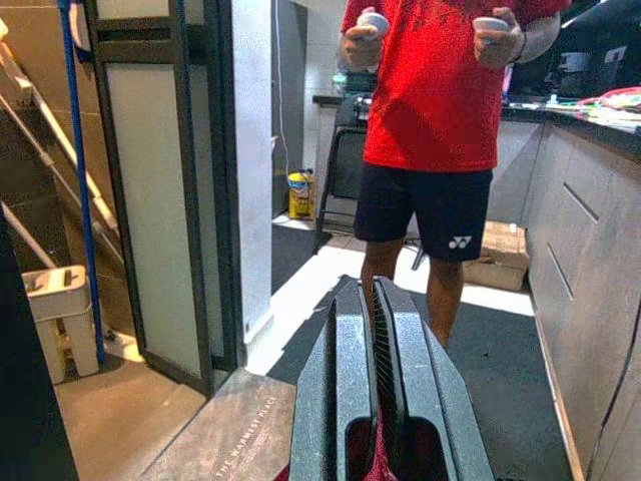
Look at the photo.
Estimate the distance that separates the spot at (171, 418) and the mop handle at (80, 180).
In the real scene, the spot at (171, 418) and the mop handle at (80, 180) are separated by 710 millimetres, point to point.
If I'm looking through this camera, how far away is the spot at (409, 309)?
From the viewpoint of this photo, the spot at (409, 309) is 91 millimetres away.
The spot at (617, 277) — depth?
Measured from the camera, the spot at (617, 277) is 923 millimetres away.
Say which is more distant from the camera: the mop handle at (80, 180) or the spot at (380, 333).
Comparing the mop handle at (80, 180) with the spot at (380, 333), the object at greater depth is the mop handle at (80, 180).
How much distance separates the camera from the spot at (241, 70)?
The image puts the spot at (241, 70) at a depth of 1027 millimetres.
